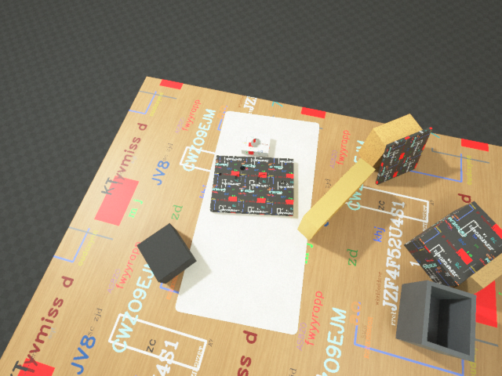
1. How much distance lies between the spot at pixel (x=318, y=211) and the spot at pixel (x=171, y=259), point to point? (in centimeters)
28.2 centimeters
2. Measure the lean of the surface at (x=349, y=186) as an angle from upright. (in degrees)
90 deg
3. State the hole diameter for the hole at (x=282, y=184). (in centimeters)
1.9 centimeters
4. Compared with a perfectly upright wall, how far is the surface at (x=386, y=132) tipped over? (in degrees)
90 deg
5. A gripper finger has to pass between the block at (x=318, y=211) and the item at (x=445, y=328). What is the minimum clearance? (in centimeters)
17.8 centimeters
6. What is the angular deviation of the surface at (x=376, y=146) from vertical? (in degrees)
0 deg
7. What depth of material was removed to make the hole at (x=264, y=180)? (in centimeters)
0.3 centimeters
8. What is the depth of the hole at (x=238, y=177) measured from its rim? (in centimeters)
0.5 centimeters
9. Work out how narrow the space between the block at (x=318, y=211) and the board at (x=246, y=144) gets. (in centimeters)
16.0 centimeters
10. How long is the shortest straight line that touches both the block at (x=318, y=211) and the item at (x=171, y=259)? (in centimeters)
21.2 centimeters
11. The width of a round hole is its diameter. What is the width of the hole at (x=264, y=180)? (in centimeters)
3.1 centimeters
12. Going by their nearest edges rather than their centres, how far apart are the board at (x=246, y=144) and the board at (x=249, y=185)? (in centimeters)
0.9 centimeters
